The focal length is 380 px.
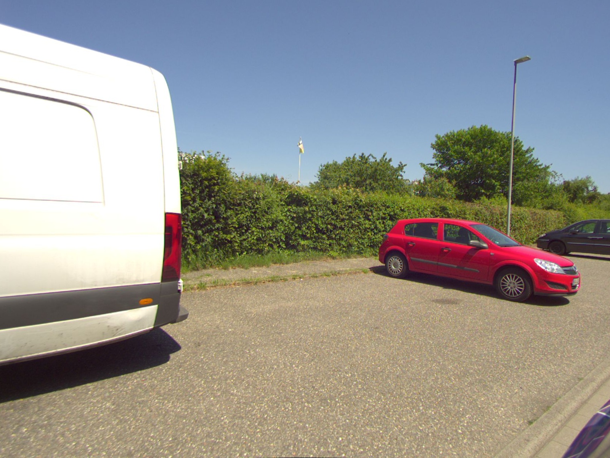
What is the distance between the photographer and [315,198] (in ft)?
34.3

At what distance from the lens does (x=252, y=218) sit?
9243 millimetres

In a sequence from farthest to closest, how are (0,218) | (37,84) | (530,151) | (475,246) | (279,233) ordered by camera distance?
(530,151), (279,233), (475,246), (37,84), (0,218)

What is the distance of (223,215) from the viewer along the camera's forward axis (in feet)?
28.2

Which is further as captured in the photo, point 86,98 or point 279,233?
point 279,233

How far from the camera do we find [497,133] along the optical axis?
33.0 meters

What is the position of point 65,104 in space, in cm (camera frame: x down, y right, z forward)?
(-89, -178, 280)

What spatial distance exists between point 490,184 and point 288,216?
27.6 metres

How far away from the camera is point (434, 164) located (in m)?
34.8

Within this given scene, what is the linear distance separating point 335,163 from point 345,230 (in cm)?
4013

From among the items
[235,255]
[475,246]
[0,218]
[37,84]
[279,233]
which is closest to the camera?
[0,218]

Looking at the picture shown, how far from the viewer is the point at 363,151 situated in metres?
29.0

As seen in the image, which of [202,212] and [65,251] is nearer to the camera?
[65,251]

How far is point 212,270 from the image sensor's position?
8.11 metres

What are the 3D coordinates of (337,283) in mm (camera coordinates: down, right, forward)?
(1084, 686, 7874)

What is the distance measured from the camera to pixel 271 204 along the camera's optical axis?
31.8 feet

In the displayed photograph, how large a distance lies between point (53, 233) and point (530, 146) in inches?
1451

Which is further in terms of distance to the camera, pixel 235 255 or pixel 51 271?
pixel 235 255

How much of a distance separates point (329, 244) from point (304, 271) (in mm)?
2744

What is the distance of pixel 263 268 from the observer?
8723mm

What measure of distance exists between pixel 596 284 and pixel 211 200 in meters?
9.51

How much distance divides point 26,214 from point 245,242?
6.60 meters

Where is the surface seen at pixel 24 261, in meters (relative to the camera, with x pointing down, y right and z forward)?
(0.22, -1.92, 2.60)
